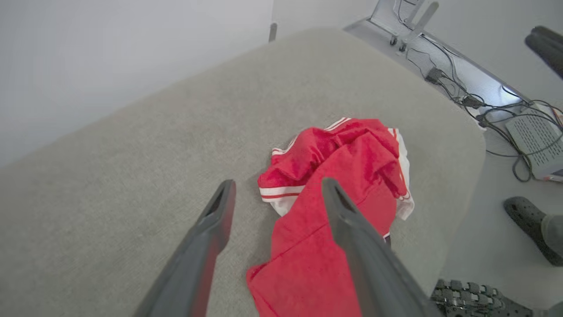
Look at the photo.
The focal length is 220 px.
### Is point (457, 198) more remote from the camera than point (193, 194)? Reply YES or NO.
YES.

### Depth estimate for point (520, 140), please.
Around 108.1 centimeters.

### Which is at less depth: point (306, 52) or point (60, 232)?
Point (60, 232).

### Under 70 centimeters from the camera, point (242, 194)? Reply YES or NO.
YES.

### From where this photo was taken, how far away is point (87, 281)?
Around 20.2 centimeters.

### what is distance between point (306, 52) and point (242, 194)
Around 38.4 centimeters.

